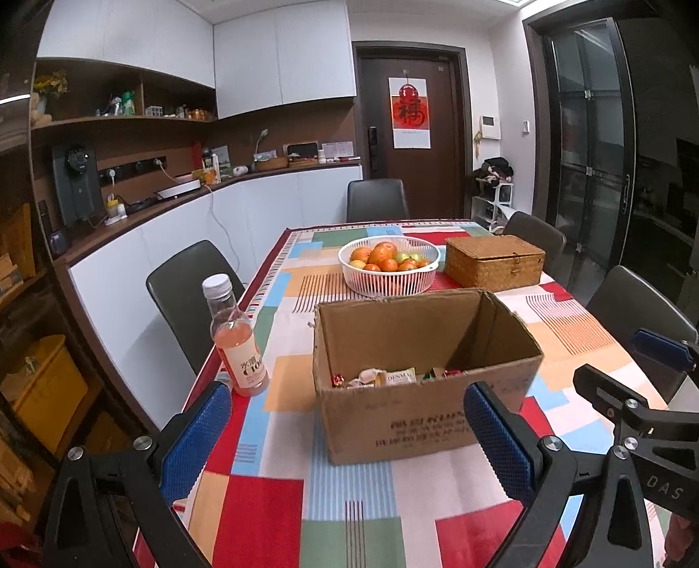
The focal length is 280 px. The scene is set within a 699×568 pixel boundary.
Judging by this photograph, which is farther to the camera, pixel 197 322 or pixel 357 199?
pixel 357 199

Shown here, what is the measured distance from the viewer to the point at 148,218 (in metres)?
0.909

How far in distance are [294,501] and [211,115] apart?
2.445 meters

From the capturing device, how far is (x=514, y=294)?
62.2cm

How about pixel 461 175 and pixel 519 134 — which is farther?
pixel 461 175

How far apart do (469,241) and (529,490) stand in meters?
0.723

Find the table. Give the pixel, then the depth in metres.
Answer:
[351, 520], 0.230 metres

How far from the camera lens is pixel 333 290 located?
709 millimetres

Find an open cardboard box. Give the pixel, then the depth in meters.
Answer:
(424, 414), 0.250 meters

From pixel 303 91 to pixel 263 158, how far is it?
624mm

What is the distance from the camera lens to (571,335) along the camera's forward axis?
1.500ft

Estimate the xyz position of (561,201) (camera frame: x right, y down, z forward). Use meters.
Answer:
(1.490, -0.612, 1.521)

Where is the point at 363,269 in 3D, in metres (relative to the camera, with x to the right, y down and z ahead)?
(0.030, -0.031, 0.620)

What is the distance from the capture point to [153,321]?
35.78 inches

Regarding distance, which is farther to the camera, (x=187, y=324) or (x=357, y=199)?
(x=357, y=199)

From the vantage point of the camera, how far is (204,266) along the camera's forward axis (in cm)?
89.0

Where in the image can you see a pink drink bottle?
(238, 340)

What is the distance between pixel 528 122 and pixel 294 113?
180.8 cm

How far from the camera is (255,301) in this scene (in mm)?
669

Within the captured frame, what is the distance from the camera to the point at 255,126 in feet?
6.502

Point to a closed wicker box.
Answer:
[496, 260]
